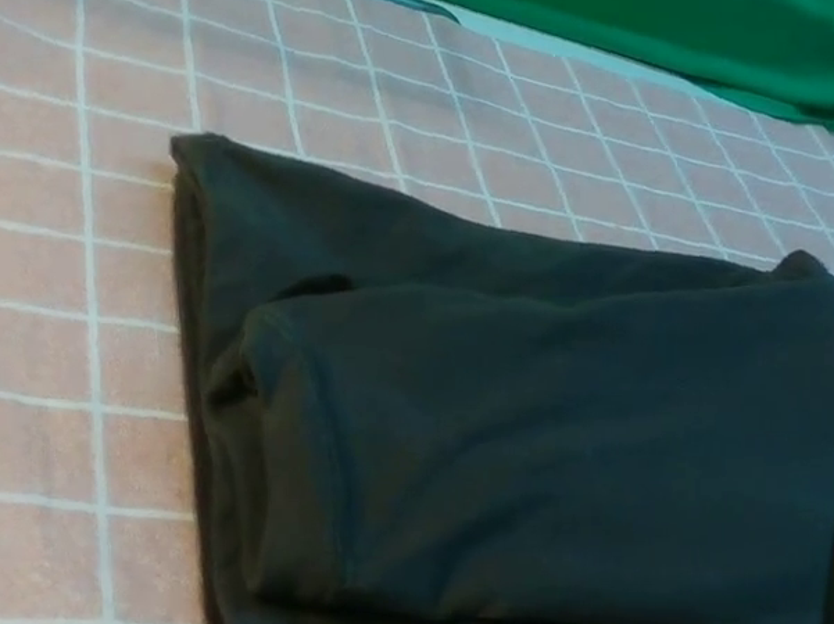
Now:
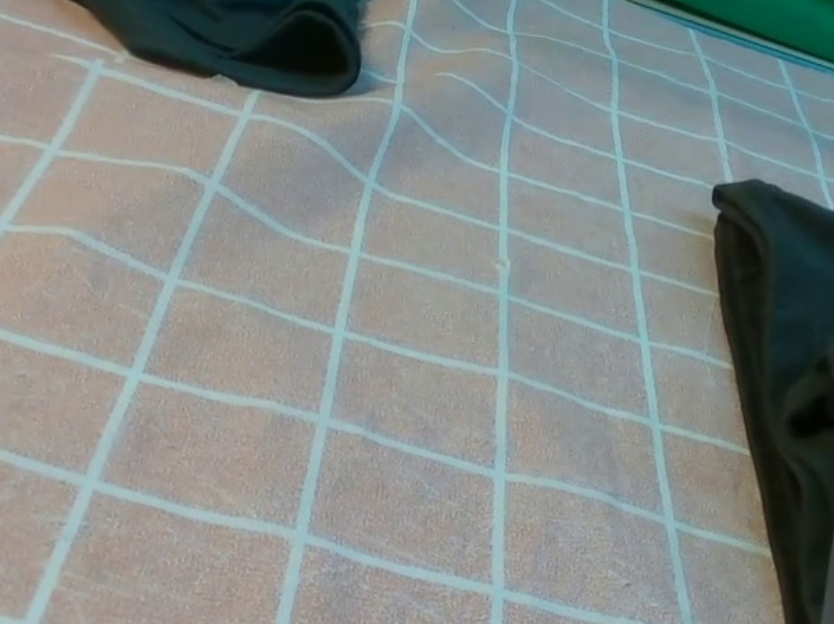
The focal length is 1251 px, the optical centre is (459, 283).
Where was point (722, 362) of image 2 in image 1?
[170, 327]
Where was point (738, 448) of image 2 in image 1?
[177, 416]
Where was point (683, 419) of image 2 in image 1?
[125, 396]
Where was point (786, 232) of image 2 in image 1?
[230, 189]
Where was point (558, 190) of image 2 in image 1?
[12, 156]
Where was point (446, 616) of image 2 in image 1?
out of view
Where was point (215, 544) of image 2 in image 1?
out of view
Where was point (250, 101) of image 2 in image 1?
out of view
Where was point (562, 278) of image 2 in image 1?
[10, 261]
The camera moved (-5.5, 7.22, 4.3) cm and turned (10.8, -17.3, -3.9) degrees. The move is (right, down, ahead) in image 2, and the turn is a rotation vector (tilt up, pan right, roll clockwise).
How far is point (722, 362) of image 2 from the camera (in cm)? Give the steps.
In image 1: (170, 327)
Lens distortion: small
With the camera's turn undone = (170, 327) rotated by (-10.8, 17.3, 3.9) degrees = (541, 558)
Disparity in y = 558 − 362 = 196 px
Pixels from centre = 558 − 283 = 275 px
Depth = (focal length × move down − pixels from centre × move ahead) ÷ disparity = (1251 × 7.22 − 275 × 4.3) ÷ 196 = (9032.22 − 1182.5) ÷ 196 = 7849.72 ÷ 196 = 40.0 cm
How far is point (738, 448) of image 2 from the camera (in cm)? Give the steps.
In image 1: (177, 416)
Lens distortion: small
With the camera's turn undone = (177, 416) rotated by (-10.8, 17.3, 3.9) degrees = (540, 651)
Disparity in y = 651 − 448 = 203 px
Pixels from centre = 651 − 283 = 368 px
Depth = (focal length × move down − pixels from centre × move ahead) ÷ disparity = (1251 × 7.22 − 368 × 4.3) ÷ 203 = (9032.22 − 1582.4) ÷ 203 = 7449.82 ÷ 203 = 36.7 cm
